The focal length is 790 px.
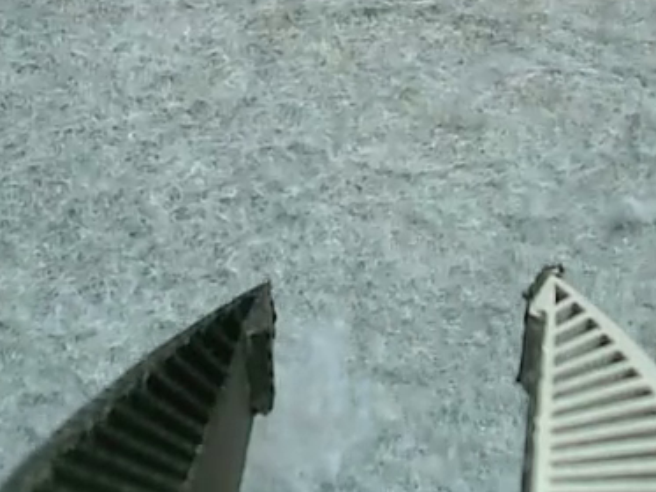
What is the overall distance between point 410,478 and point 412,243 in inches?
2.13

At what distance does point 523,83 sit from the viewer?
20.1 cm

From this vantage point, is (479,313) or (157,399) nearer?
(157,399)

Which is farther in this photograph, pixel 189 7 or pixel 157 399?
pixel 189 7

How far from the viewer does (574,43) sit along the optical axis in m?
0.203

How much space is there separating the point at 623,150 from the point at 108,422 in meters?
0.148

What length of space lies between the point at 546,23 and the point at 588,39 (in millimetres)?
11

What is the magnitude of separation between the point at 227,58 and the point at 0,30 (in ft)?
0.202

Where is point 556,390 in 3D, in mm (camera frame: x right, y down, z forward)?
(29, 18, 102)

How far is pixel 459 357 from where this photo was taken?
7.42 inches

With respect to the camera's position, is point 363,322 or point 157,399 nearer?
point 157,399

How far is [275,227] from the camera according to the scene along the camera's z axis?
0.195 m

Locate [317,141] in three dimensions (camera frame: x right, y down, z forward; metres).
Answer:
(-0.003, -0.026, 0.199)

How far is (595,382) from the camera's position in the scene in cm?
10.3

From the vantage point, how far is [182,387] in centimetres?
10.9

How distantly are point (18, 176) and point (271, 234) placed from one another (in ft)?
0.218

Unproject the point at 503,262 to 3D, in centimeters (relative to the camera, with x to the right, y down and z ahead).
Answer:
(4.2, 0.4, 19.2)

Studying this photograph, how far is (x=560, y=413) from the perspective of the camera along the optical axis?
0.322ft

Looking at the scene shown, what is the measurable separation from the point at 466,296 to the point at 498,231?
0.70 inches

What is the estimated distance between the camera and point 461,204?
0.641ft

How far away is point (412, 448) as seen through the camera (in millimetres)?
185
